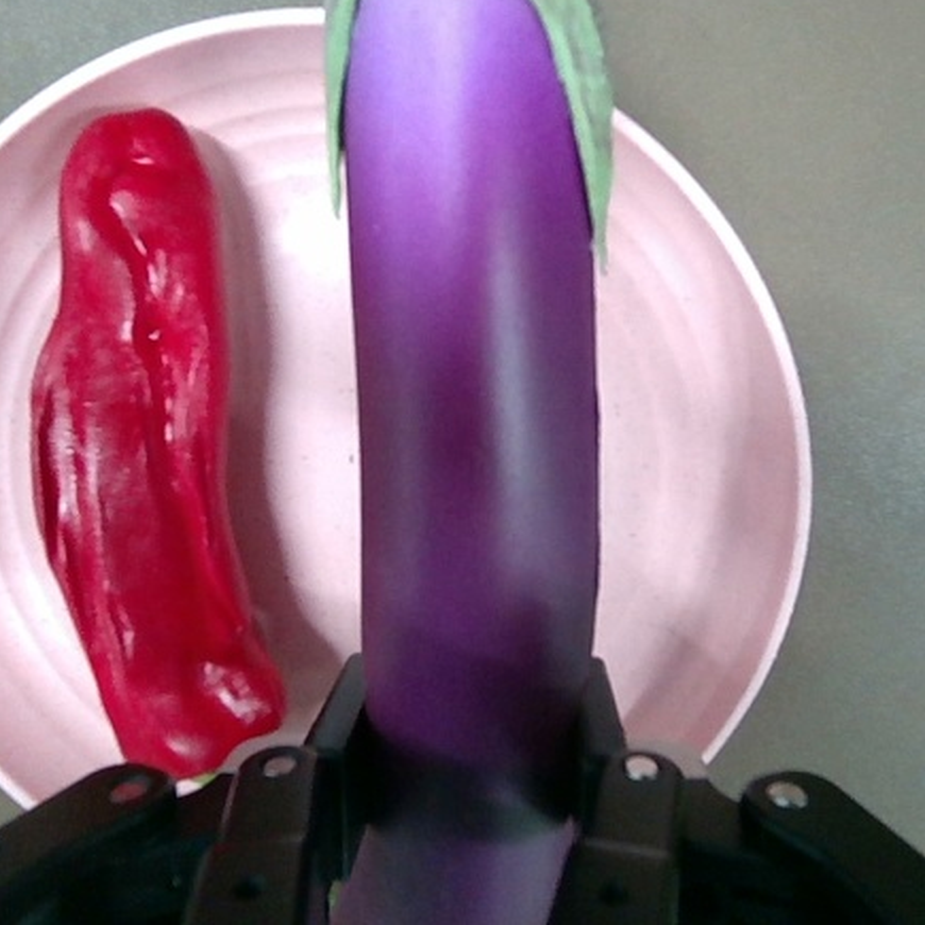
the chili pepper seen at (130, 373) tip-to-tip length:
13.1 centimetres
